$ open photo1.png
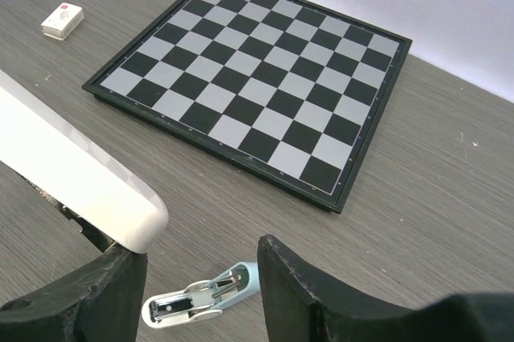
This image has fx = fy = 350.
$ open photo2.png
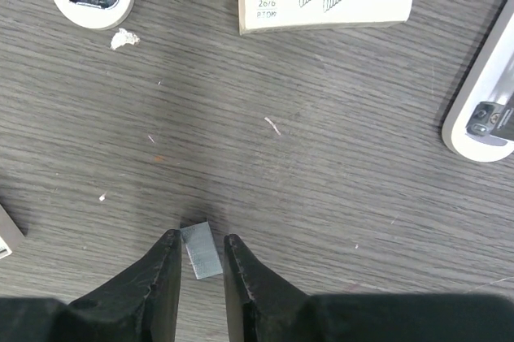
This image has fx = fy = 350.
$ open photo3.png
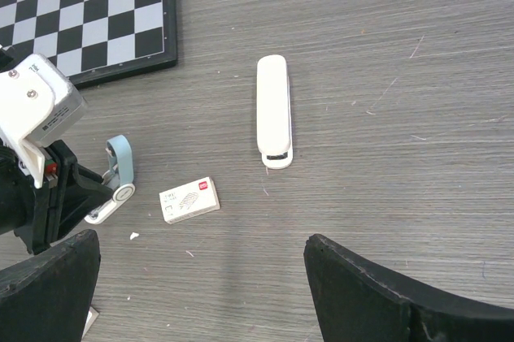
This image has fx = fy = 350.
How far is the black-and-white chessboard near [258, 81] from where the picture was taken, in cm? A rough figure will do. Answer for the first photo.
42 cm

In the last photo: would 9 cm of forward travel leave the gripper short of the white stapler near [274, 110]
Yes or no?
yes

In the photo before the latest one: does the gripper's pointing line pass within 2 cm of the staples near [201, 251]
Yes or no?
yes

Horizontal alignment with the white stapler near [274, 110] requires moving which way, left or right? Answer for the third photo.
right

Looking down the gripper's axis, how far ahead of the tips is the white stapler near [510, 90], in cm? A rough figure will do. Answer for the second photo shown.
3 cm

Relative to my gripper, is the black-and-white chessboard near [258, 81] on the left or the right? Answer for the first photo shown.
right

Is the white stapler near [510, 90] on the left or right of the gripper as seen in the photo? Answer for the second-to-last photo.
right

